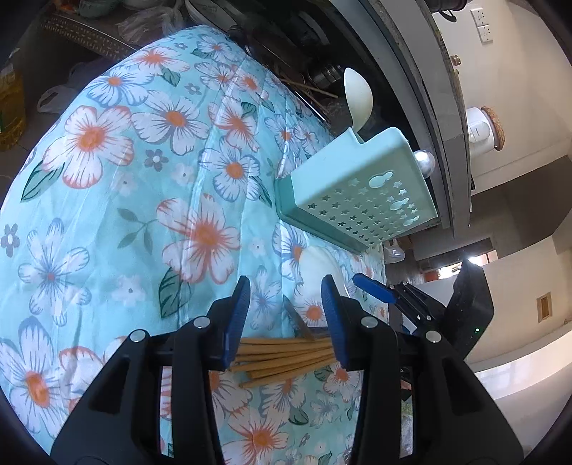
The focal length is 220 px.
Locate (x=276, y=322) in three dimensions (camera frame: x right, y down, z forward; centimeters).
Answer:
(-0.9, 8.1, 17.6)

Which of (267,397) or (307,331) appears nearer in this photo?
(267,397)

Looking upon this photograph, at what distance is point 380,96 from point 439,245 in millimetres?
4677

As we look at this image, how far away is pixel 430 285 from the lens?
7.729 ft

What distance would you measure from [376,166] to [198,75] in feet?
0.66

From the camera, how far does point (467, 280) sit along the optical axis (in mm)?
155

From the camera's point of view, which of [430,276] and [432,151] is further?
[430,276]

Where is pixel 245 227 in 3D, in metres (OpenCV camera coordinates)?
(-0.035, 0.000, 0.181)

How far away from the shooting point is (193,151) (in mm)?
154

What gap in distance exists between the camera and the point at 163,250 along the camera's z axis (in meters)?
0.12

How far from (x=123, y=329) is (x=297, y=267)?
0.17 m

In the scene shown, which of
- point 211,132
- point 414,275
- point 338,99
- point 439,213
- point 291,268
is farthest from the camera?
point 414,275

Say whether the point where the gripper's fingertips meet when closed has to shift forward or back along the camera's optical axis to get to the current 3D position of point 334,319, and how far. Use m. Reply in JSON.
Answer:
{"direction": "back", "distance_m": 0.041}

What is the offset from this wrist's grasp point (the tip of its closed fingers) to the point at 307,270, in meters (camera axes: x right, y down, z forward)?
(0.021, 0.010, 0.092)

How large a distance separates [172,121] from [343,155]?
5.92 inches

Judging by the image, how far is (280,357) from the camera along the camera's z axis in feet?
0.51

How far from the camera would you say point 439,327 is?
0.18 m

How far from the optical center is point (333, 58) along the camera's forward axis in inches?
23.49

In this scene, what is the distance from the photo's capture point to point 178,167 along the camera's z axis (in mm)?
139

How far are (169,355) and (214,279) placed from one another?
7.9cm

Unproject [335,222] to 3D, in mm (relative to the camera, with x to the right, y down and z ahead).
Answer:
(55, -6, 251)

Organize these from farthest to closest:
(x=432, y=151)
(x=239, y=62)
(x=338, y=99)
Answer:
(x=338, y=99)
(x=432, y=151)
(x=239, y=62)

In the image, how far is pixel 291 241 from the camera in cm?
22.2

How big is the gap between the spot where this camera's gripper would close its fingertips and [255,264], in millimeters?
55

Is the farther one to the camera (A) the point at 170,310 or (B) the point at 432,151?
(B) the point at 432,151

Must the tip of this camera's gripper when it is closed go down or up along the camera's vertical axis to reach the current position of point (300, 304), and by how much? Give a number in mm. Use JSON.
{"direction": "down", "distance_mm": 39}

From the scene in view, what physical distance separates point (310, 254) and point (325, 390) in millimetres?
156
